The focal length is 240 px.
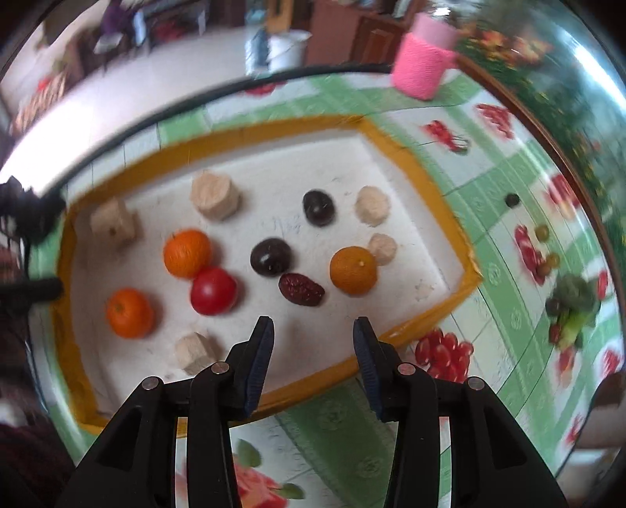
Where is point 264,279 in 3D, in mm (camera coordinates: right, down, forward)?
(-31, 13, 159)

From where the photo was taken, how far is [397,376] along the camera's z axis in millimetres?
71

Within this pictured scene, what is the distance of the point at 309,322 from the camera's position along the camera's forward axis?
0.15m

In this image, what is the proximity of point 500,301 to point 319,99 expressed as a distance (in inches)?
11.76

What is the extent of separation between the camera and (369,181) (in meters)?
0.20

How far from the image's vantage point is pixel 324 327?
154 millimetres

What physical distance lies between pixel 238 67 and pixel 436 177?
84.21 inches

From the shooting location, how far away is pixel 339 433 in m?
0.13

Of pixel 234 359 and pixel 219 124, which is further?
pixel 219 124

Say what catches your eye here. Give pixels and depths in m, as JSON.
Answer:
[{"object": "date", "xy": [301, 289], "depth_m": 0.148}, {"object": "tomato", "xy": [213, 291], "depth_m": 0.133}]

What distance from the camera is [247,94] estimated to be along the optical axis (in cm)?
23.1

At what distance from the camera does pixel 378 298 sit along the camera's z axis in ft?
0.54

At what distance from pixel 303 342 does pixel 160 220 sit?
0.472 feet

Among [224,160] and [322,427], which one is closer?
[322,427]

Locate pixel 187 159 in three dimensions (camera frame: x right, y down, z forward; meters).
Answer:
(-0.104, -0.086, 0.171)

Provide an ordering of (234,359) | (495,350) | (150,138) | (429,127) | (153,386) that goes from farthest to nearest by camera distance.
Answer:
(429,127)
(150,138)
(495,350)
(234,359)
(153,386)

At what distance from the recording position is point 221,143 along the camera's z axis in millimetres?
175

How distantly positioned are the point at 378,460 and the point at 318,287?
13.8cm
